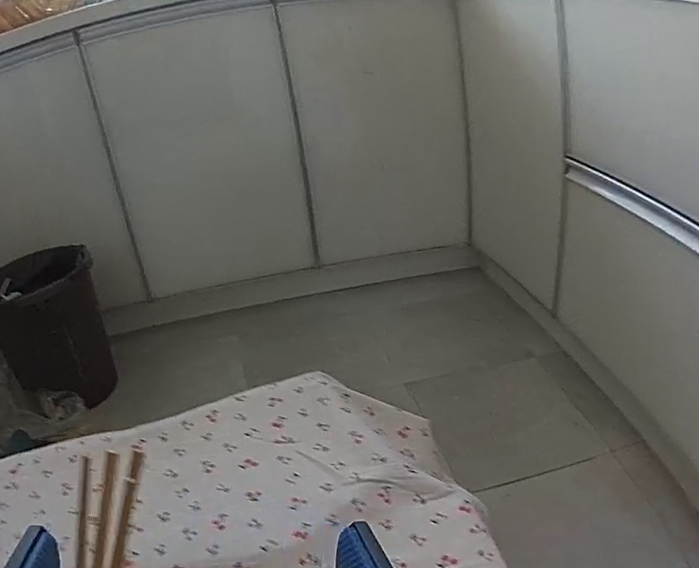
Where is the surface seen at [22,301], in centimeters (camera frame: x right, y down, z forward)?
(-56.7, 1.3, 85.8)

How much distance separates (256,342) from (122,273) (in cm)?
34.5

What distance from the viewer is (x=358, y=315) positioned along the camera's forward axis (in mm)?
1288

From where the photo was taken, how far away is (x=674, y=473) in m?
0.78

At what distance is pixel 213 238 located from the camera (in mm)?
1219

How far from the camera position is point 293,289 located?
4.387 feet

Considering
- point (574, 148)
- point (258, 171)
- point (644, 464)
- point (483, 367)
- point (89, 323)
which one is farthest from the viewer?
point (258, 171)

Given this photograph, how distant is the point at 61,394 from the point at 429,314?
814 millimetres

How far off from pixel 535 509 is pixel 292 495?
467 mm

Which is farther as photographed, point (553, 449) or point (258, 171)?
point (258, 171)

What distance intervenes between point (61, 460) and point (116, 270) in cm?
73.2

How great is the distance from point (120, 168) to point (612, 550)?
1135 mm

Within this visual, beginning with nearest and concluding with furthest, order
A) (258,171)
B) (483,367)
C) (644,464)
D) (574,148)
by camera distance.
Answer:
(644,464)
(574,148)
(483,367)
(258,171)

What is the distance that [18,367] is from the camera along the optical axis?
3.069 feet

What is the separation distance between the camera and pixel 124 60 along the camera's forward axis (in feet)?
3.29

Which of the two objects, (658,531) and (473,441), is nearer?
(658,531)

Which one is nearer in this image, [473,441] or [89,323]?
[473,441]

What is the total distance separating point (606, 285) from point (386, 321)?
52.6 centimetres

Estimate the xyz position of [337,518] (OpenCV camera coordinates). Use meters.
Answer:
(-0.005, 0.196, 0.442)

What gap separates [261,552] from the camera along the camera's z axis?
41.1 cm

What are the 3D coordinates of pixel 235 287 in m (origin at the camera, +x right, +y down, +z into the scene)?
(-0.267, 0.007, 1.292)

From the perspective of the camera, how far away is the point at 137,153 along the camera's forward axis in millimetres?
1088

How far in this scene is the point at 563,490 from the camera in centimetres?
78.7
